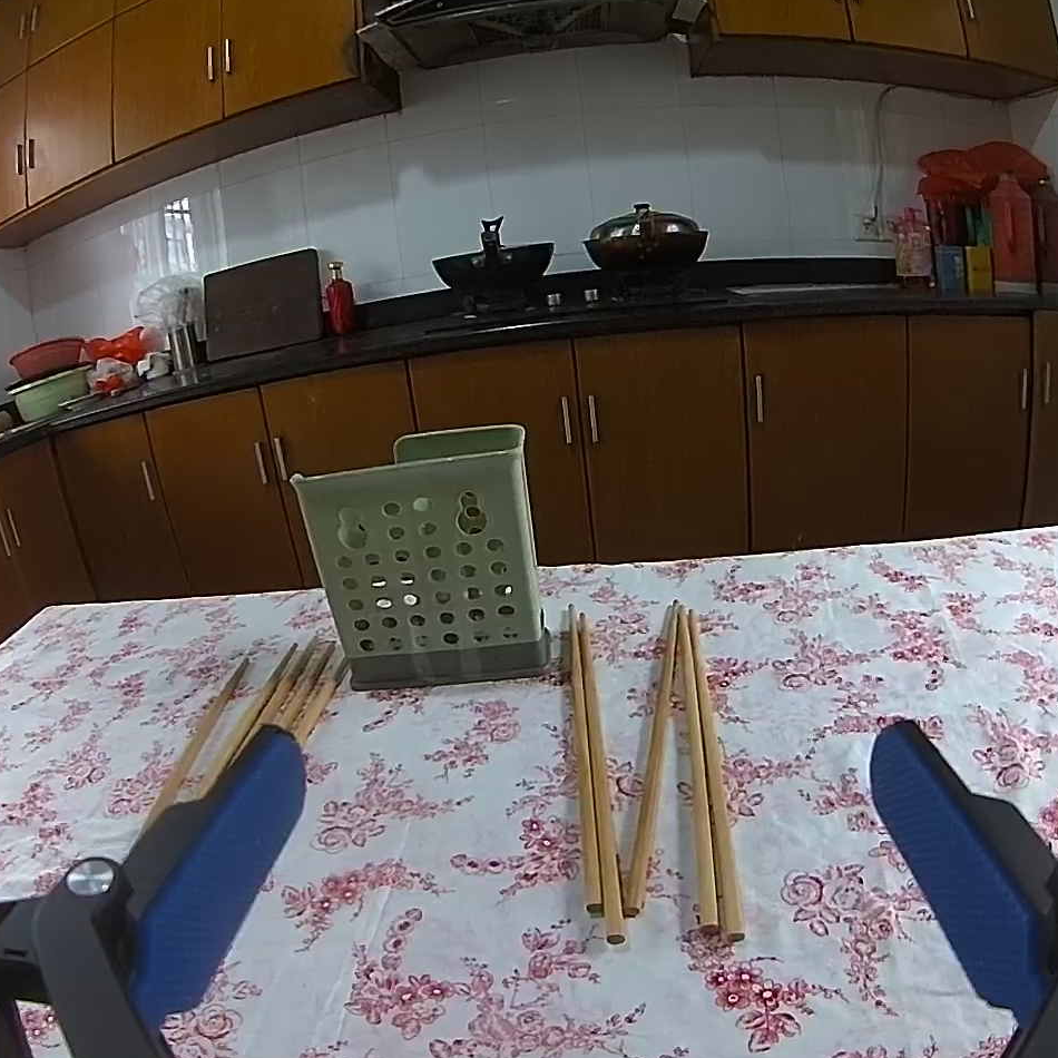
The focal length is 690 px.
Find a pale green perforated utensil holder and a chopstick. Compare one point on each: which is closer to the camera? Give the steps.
Pale green perforated utensil holder: at (422, 542), depth ≈ 37.7 cm
Chopstick: at (669, 643), depth ≈ 42.9 cm
Comparison: 37.7 < 42.9
Closer to the camera: pale green perforated utensil holder
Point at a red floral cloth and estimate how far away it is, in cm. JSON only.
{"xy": [428, 1055], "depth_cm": 18.4}
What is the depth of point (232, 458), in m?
1.545
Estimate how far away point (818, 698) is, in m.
0.365
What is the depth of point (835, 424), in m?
1.533
